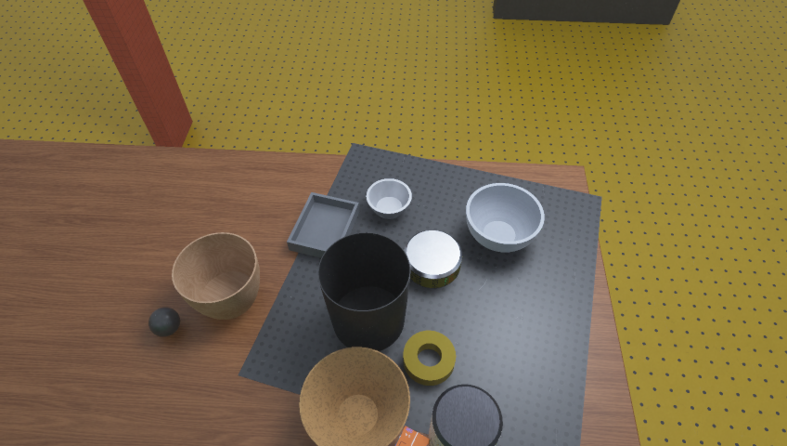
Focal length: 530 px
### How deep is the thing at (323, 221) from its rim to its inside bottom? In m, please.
around 0.018 meters

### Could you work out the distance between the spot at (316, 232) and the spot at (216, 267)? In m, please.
around 0.155 meters

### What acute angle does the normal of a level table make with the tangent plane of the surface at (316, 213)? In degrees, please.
around 90°

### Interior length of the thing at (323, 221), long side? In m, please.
around 0.092 meters

